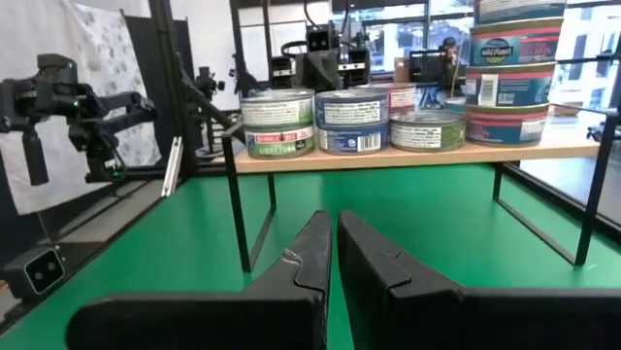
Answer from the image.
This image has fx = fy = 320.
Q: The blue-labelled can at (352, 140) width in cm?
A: Approximately 3.1 centimeters.
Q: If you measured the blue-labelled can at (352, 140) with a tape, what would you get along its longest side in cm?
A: It measures roughly 8.0 centimeters.
